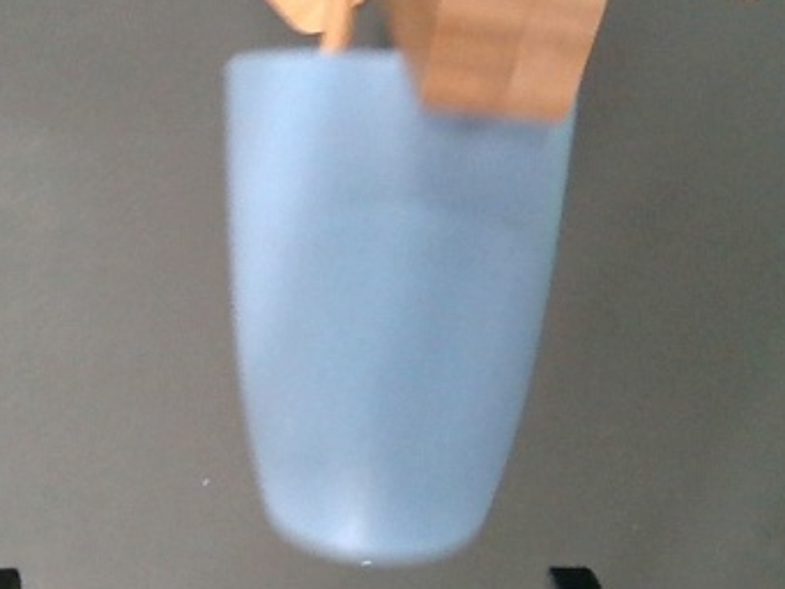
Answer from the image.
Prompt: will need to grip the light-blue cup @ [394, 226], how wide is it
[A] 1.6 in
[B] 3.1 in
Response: [B]

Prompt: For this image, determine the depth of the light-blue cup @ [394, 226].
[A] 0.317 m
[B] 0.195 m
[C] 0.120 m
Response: [B]

